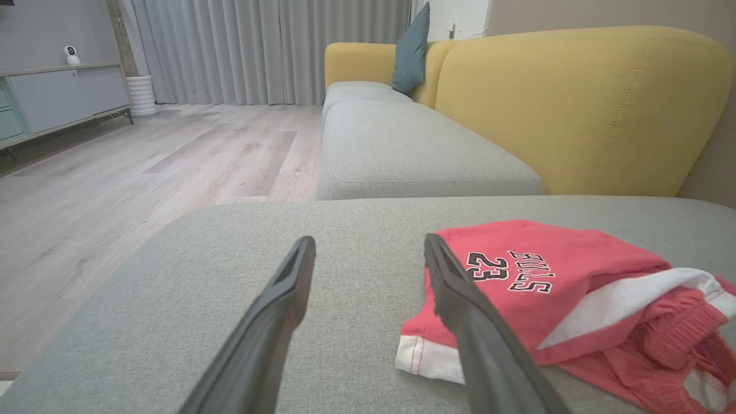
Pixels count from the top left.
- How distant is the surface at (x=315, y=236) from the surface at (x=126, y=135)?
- I get 258.2 cm.
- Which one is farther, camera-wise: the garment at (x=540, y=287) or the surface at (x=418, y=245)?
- The surface at (x=418, y=245), by depth.
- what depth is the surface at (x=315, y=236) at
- Roughly 35.9 cm from the viewpoint.
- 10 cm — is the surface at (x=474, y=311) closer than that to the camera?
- yes
